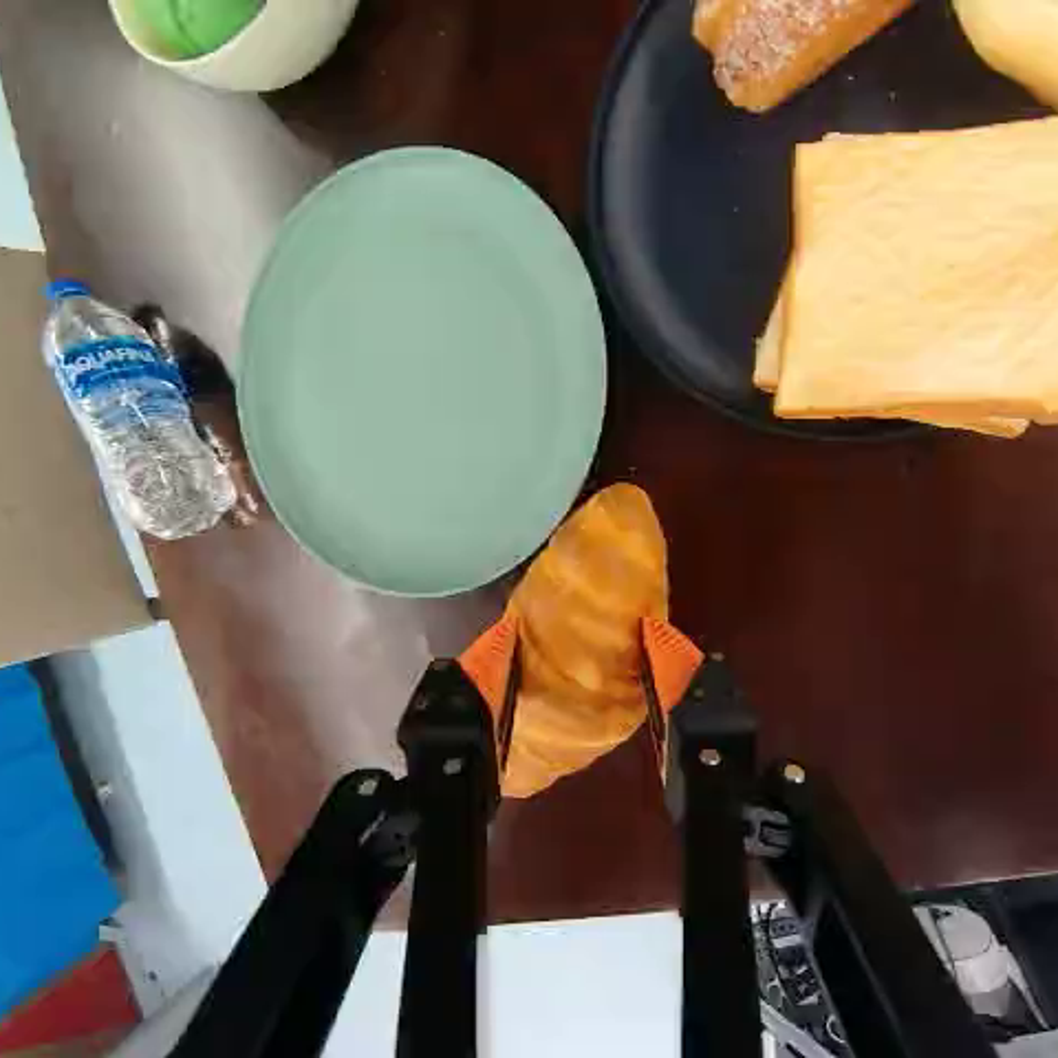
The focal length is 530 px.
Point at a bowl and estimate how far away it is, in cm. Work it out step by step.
Location: (267, 40)
Edges: (133, 47), (336, 47)
Apparent size = 336 - 133 = 203 px
Actual size: about 11.3 cm
Depth = focal length * actual size / apparent size = 530 * 11.3 / 203 = 29.5 cm
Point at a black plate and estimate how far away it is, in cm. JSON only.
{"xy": [710, 331], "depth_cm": 26.4}
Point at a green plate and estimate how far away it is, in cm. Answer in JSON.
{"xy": [422, 373], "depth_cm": 32.3}
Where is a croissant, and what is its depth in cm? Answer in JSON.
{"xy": [591, 609], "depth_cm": 18.1}
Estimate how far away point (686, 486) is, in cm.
28.6
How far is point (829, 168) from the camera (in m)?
0.21
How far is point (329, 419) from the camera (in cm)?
34.6
